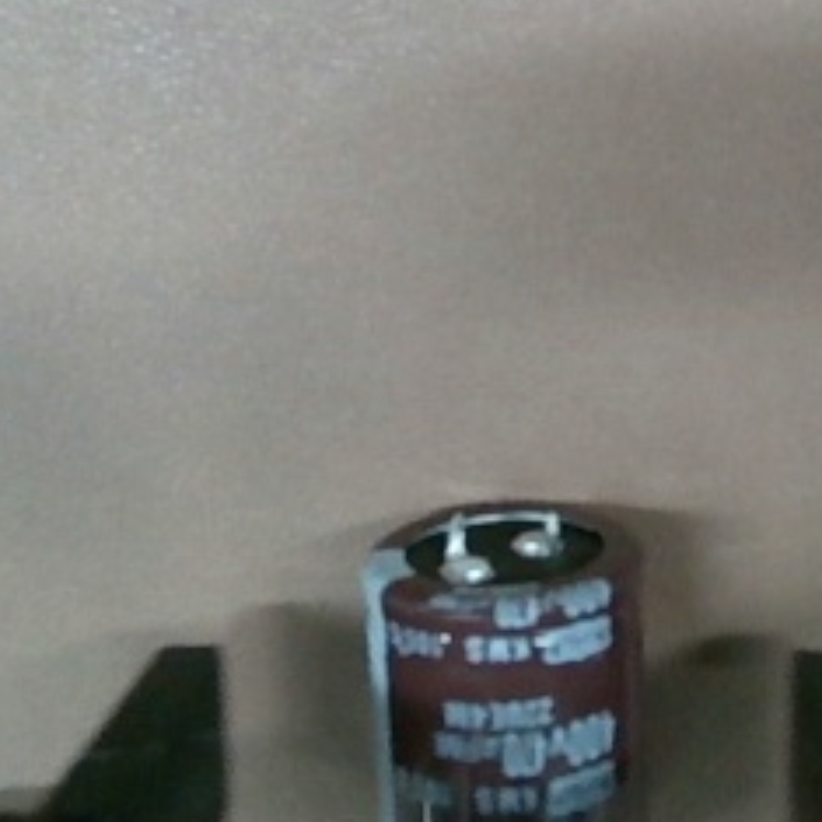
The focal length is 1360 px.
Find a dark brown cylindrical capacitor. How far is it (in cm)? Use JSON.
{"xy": [501, 610], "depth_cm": 12.8}
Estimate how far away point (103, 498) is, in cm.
16.4
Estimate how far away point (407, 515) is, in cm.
16.2
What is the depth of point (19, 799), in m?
0.168
